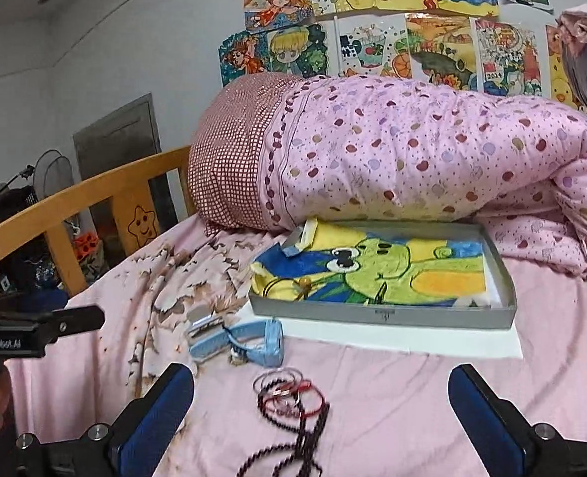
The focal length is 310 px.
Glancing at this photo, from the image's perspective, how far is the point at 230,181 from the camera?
62.5 centimetres

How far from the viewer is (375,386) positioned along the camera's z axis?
0.874 ft

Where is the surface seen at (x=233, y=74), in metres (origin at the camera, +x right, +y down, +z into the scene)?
(-0.279, -0.748, 1.228)

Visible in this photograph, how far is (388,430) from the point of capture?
0.216 meters

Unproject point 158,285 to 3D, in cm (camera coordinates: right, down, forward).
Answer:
(-23.5, 7.5, 49.1)

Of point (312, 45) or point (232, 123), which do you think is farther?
point (312, 45)

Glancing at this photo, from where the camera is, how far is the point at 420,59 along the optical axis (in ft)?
3.130

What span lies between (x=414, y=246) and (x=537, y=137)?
0.284m

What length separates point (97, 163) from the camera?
5.682ft

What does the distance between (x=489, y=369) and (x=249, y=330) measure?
0.275 metres

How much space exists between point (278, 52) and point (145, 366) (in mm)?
1245

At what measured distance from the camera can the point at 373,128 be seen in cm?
50.2

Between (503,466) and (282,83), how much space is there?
31.31 inches

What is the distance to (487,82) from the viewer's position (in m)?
0.890

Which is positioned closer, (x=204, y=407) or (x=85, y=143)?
(x=204, y=407)

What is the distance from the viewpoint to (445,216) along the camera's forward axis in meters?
0.473

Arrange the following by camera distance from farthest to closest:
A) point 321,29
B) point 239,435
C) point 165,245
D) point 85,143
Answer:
1. point 85,143
2. point 321,29
3. point 165,245
4. point 239,435

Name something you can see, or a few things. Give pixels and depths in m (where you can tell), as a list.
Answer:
- tray [381,318]: 0.342 m
- blue watch [258,340]
- dark bead necklace [284,459]
